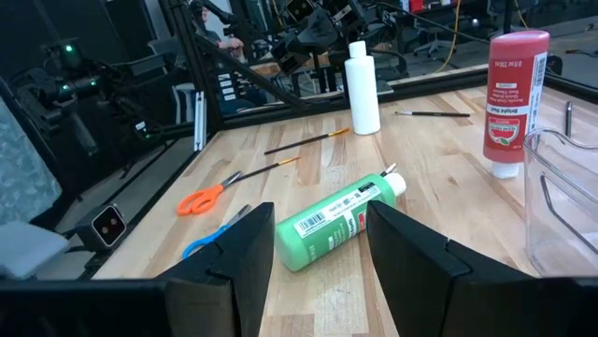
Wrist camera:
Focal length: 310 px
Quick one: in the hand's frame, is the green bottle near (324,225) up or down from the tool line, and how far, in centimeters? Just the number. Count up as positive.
-10
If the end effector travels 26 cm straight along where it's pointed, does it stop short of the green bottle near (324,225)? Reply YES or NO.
NO
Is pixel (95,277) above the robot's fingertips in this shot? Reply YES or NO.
NO
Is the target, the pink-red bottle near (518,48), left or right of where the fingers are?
right
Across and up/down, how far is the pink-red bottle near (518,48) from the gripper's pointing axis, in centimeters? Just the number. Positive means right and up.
(20, 6)
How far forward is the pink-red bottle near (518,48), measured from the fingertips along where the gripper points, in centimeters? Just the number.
22
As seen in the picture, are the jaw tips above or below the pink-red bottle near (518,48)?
below
